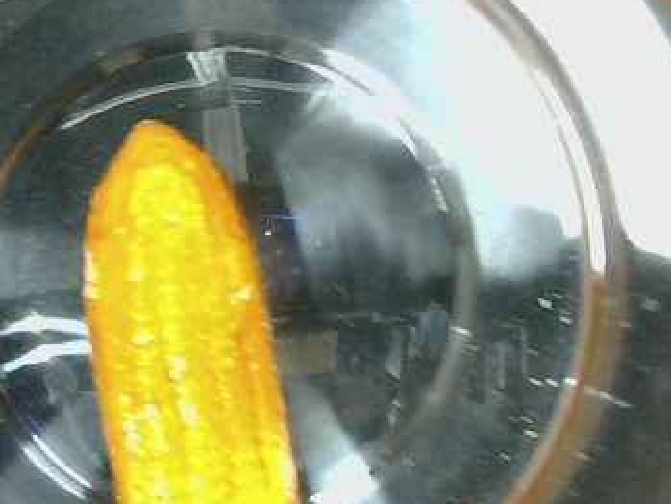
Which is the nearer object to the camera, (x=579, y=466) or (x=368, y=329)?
(x=579, y=466)

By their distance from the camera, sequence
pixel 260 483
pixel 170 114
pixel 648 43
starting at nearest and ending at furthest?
1. pixel 648 43
2. pixel 260 483
3. pixel 170 114

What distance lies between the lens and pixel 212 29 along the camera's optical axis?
0.23m

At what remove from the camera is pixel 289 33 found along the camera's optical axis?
0.740ft

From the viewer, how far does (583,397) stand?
0.695 ft

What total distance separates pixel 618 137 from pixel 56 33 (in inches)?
5.27

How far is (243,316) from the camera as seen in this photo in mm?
195

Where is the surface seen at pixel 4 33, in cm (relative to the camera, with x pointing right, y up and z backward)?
(-7.8, 5.1, -20.7)

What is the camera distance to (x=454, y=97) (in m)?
0.23

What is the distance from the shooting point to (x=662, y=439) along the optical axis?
18.5 centimetres

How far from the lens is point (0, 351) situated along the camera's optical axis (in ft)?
0.75

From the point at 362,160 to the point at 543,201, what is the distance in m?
0.05

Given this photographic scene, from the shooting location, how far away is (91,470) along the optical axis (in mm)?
229

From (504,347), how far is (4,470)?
0.429 ft

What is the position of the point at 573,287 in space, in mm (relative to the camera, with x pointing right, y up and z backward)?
(58, -9, -218)

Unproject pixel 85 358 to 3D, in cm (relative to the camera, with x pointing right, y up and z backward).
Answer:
(-6.5, -2.8, -23.1)

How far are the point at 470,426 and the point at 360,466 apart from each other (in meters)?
0.03

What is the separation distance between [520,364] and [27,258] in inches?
5.11

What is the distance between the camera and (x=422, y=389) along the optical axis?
242 millimetres

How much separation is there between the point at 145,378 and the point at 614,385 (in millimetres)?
105

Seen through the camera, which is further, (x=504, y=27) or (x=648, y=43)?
(x=504, y=27)

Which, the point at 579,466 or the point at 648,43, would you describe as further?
the point at 579,466

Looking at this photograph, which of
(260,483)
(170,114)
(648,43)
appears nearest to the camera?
(648,43)
